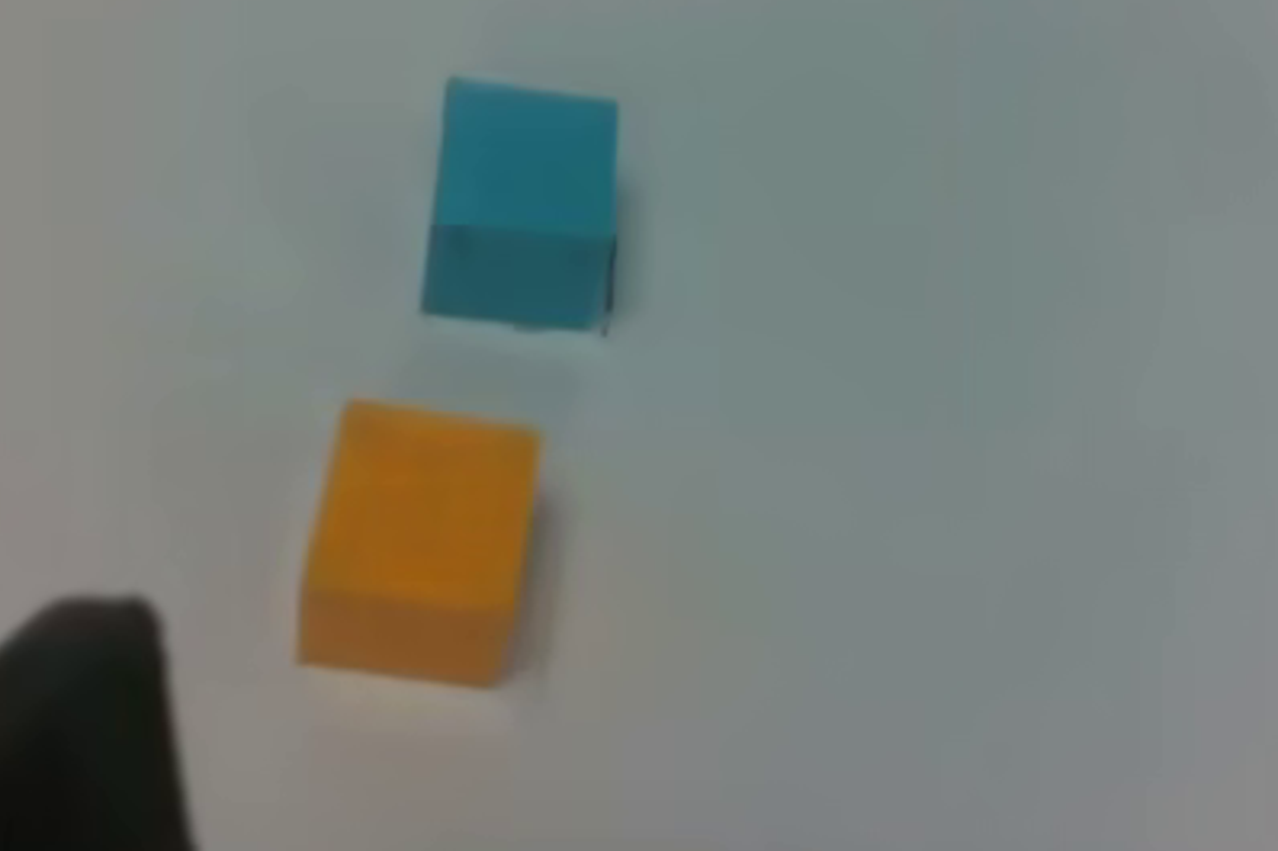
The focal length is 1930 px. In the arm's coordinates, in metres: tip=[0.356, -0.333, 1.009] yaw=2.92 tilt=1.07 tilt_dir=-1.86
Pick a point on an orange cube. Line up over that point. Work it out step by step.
Orange cube: at (422, 537)
Going straight down, the gripper lands: below the picture
Offset right in the picture ≈ -0.031 m
Offset up in the picture ≈ 0.131 m
Picture right, in the arm's axes = (cos(yaw), sin(yaw)) = (cos(2.92), sin(2.92)) = (-0.976, 0.220)
Picture up, in the arm's axes = (-sin(yaw), cos(yaw)) = (-0.220, -0.976)
Move = offset right × picture right + offset up × picture up = -0.031 × (-0.976, 0.220) + 0.131 × (-0.220, -0.976) = (0.001, -0.135) m
New position = tip + move = (0.356, -0.333) + (0.001, -0.135) = (0.357, -0.468) m
Distance to move = √(0.001² + (-0.135)²) = 0.135 m
Lined up to begin with (within 0.02 m)? 0.135 ≥ 0.02, so no
